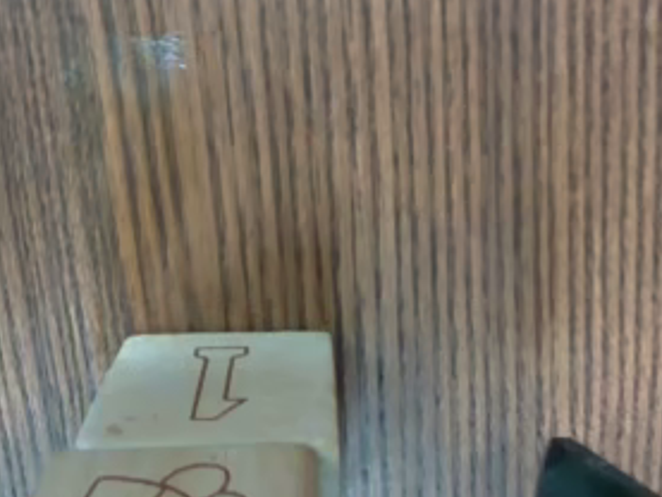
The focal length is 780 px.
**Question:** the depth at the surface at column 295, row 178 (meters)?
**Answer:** Measured from the camera, the surface at column 295, row 178 is 0.108 meters away.

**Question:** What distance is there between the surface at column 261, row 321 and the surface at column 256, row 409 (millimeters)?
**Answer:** The actual distance between the surface at column 261, row 321 and the surface at column 256, row 409 is close to 23 millimeters.

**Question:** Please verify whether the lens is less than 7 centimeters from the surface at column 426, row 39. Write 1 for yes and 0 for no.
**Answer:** 0

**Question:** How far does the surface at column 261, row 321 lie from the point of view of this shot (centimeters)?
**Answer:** Measured from the camera, the surface at column 261, row 321 is 11.5 centimeters away.

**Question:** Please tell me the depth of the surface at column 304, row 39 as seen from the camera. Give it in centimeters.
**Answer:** Looking through the camera, the surface at column 304, row 39 is about 10.2 centimeters away.

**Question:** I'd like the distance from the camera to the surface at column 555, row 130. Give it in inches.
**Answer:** The camera is separated from the surface at column 555, row 130 by 4.2 inches.

